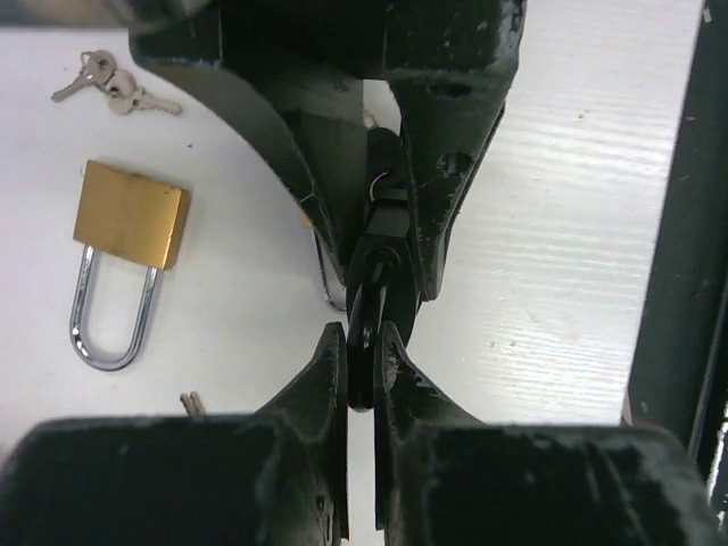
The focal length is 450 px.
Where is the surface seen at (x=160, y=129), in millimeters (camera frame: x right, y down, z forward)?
(-106, -72, 222)

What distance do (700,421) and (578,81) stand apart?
178mm

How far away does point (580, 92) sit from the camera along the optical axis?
0.645 feet

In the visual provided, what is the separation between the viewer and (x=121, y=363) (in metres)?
0.241

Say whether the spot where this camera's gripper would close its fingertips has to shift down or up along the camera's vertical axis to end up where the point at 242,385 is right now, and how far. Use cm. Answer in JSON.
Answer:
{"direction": "down", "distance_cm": 4.1}

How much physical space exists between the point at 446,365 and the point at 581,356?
0.065 metres

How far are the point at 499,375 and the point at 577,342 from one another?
0.131 feet

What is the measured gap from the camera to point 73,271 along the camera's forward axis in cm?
24.0

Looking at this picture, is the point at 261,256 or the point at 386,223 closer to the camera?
the point at 386,223

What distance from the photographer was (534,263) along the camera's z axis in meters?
0.210

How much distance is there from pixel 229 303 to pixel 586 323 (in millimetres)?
178

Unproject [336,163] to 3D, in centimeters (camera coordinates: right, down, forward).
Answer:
(-1.1, -3.3, 13.5)

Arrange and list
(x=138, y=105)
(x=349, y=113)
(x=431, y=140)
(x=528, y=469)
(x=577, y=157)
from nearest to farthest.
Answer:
(x=528, y=469) < (x=431, y=140) < (x=349, y=113) < (x=577, y=157) < (x=138, y=105)

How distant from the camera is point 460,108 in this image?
7.9cm

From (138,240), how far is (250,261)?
0.056 meters

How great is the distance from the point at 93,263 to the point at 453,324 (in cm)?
19.4

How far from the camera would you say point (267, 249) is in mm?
224

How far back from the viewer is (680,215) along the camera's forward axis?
212 mm

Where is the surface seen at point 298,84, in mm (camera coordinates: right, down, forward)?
(-17, -45, 106)

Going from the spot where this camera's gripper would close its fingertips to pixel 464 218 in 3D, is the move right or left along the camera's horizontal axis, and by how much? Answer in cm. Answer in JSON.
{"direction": "right", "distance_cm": 4.7}

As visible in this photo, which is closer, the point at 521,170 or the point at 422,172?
the point at 422,172

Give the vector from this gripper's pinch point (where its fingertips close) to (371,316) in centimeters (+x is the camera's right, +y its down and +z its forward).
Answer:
(0.2, -0.6, -1.7)

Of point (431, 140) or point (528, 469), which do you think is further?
point (431, 140)

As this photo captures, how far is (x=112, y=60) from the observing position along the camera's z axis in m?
0.219

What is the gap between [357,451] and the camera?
0.235 meters

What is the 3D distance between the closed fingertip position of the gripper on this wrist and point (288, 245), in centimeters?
9.0

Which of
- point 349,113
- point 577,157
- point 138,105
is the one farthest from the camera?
point 138,105
